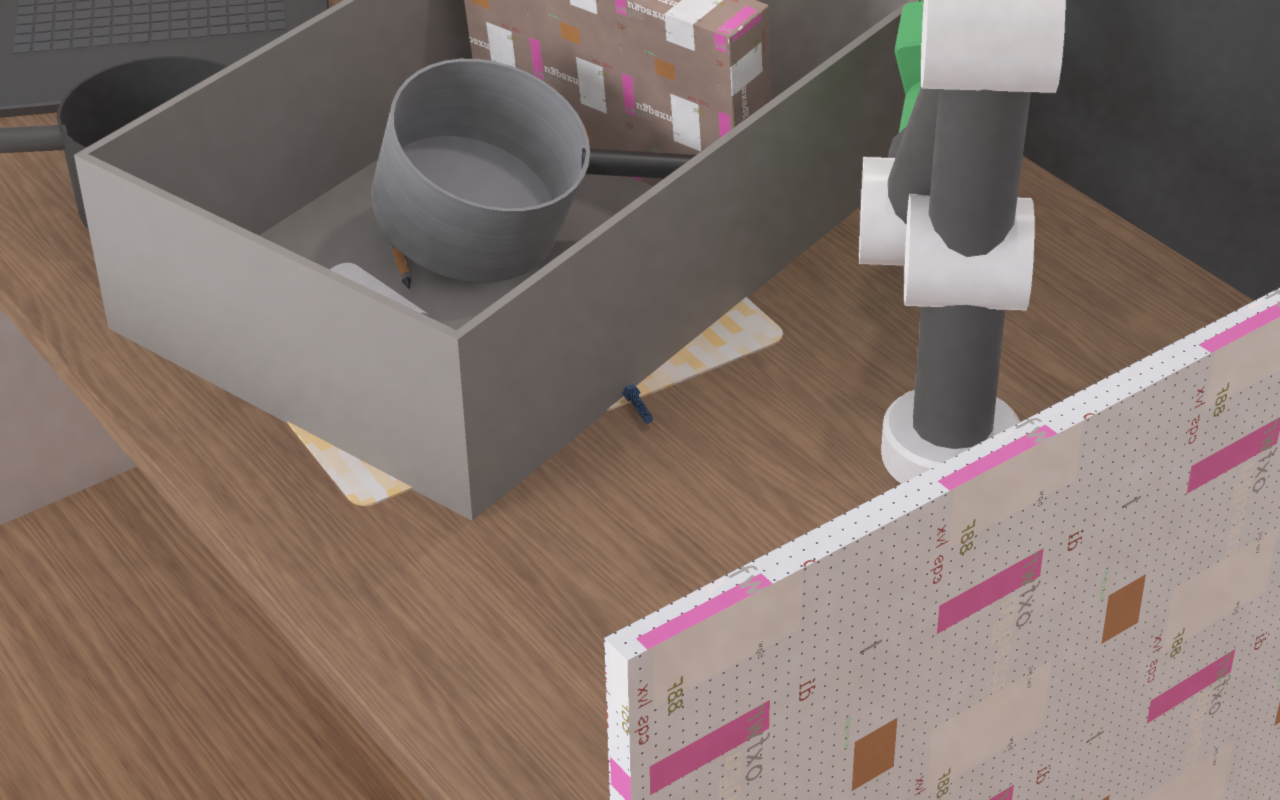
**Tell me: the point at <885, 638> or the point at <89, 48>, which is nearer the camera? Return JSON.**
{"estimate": "point at <885, 638>"}

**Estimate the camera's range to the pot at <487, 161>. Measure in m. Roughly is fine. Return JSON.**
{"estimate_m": 2.0}

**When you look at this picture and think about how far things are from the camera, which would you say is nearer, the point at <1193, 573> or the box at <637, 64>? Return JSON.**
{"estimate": "point at <1193, 573>"}

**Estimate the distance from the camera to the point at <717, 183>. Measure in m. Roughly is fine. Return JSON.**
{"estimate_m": 1.8}

